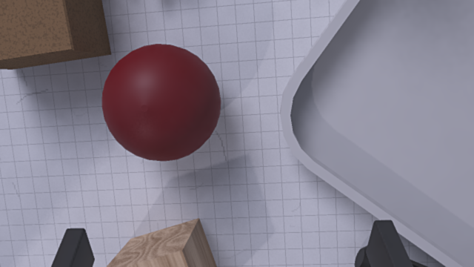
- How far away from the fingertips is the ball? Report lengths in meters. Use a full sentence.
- The distance separating the ball from the fingertips is 0.08 m.
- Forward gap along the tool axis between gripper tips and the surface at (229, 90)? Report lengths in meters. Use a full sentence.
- Looking down the gripper's axis, the fingertips are behind the surface at (229, 90) by 0.12 m.
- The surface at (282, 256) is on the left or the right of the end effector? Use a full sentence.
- For alignment with the surface at (282, 256), the direction of travel is right.
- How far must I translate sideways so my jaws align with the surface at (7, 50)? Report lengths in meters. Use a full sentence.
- The lateral move that lines the hand up with the surface at (7, 50) is 0.10 m to the left.
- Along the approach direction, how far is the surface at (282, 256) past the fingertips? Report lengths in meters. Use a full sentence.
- Along the gripper's pointing direction, the surface at (282, 256) lies ahead of the fingertips by 0.07 m.
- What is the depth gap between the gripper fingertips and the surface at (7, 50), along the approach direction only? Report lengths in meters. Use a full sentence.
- Only counting the approach direction, the surface at (7, 50) is forward of the fingertip plane by 0.10 m.
